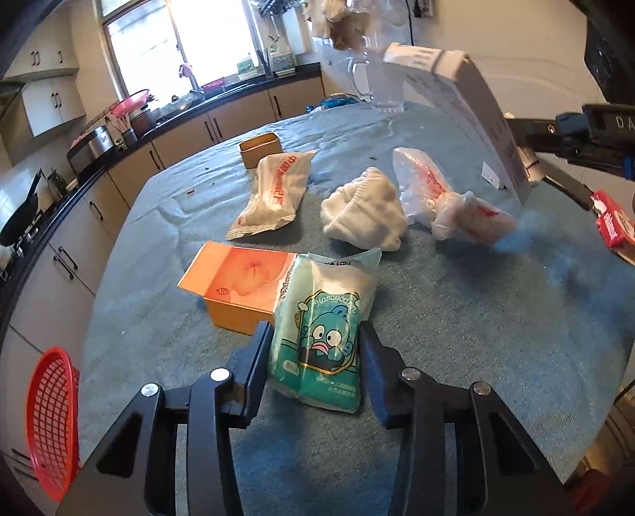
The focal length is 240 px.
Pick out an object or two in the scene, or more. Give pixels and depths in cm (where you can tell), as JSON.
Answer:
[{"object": "bag", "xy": [440, 199], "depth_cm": 15.3}, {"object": "crumpled wad", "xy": [363, 210], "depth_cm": 14.7}, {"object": "table", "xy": [476, 337], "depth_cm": 11.3}, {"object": "flat carton", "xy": [238, 286], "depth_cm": 14.4}, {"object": "small tub", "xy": [260, 149], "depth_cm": 31.5}, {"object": "glass jug", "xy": [377, 83]}]

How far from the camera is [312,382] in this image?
3.82 inches

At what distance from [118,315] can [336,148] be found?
345 millimetres

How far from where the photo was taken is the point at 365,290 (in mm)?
118

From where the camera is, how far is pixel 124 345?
15.1 cm

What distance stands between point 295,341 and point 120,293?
0.726 feet

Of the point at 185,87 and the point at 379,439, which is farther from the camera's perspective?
the point at 185,87

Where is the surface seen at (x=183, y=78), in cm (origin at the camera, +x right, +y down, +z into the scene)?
(-99.4, -139.7, 123.0)

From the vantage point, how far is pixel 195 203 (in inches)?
11.49

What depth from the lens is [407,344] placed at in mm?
123

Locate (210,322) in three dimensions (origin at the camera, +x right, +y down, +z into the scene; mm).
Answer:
(-74, 41, 157)

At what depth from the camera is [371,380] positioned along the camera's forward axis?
8.4 cm

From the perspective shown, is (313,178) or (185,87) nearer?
(313,178)

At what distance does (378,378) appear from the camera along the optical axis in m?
0.078

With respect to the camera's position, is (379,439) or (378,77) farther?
(378,77)

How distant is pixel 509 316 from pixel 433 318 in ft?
0.177

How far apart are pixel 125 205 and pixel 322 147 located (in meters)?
1.478

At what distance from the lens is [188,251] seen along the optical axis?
22.0 centimetres
